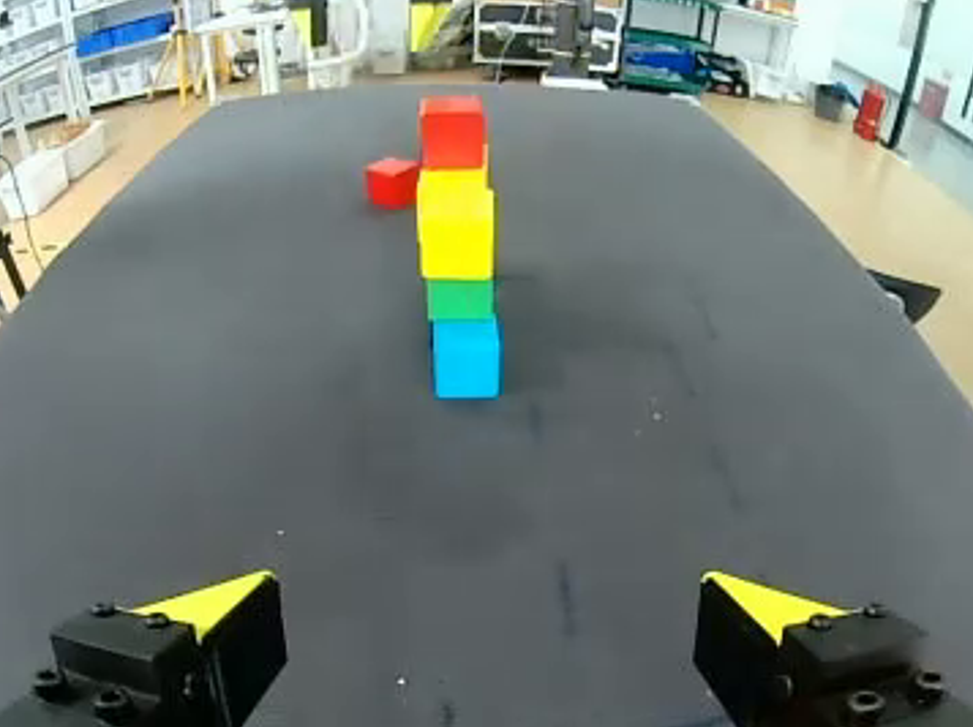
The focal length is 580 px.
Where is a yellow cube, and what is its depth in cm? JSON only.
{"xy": [453, 221], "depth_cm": 23.0}
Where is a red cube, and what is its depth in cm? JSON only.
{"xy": [453, 121], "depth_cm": 25.0}
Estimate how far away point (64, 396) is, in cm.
25.7
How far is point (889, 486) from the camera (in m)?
0.243
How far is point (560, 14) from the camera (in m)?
2.225
